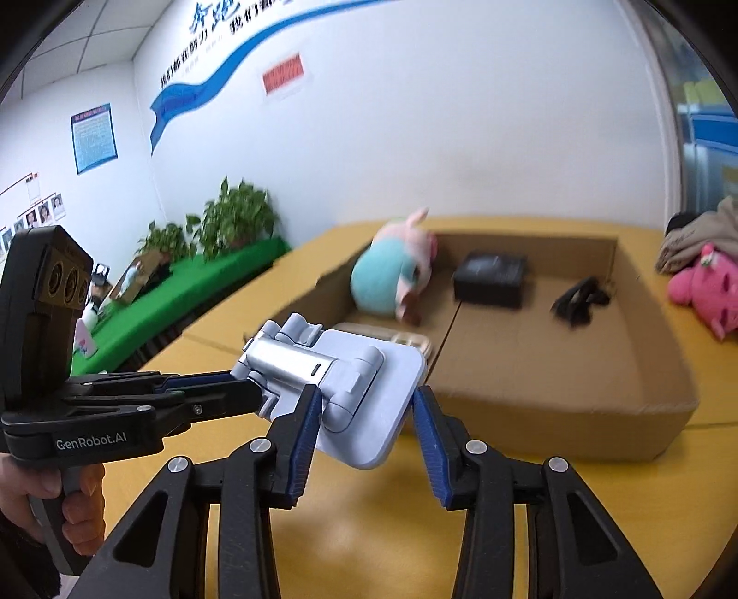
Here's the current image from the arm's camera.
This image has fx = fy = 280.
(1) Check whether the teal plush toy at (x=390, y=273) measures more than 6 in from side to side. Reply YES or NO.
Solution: NO.
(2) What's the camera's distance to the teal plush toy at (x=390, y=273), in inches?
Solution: Approximately 14.6 in.
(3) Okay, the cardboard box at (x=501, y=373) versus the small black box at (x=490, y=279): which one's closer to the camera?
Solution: The cardboard box is closer to the camera.
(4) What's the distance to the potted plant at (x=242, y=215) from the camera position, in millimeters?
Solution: I'd say 1123 mm.
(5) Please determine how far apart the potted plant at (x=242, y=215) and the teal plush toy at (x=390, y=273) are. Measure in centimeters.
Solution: Approximately 103.3 cm.
